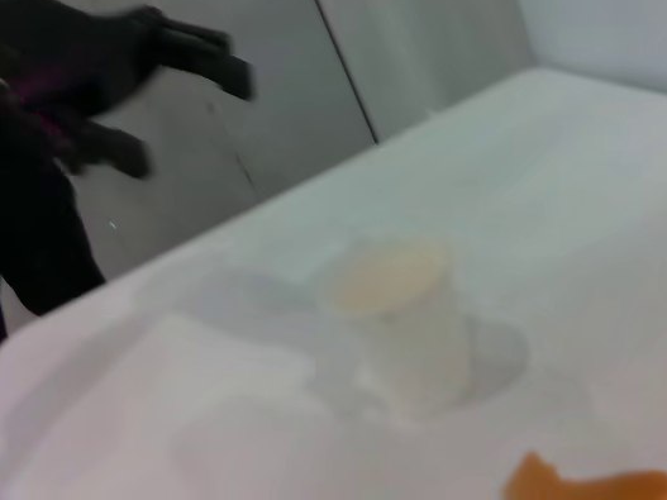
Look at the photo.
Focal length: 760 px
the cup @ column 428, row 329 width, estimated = 56 mm.
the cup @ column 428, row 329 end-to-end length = 96 mm.
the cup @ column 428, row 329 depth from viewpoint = 385 mm.
